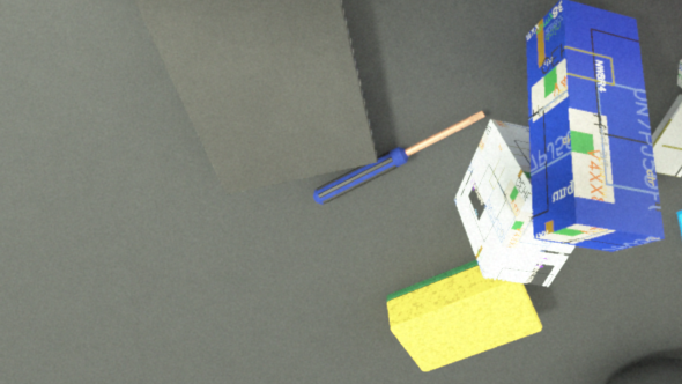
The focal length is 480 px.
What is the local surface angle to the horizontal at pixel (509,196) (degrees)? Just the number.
90
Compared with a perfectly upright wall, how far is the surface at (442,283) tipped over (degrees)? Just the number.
2
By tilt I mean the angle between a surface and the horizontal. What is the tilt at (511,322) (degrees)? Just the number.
0
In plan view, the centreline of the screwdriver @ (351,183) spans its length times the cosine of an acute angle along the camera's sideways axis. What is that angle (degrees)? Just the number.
31
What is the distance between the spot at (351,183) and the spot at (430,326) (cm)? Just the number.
14.6
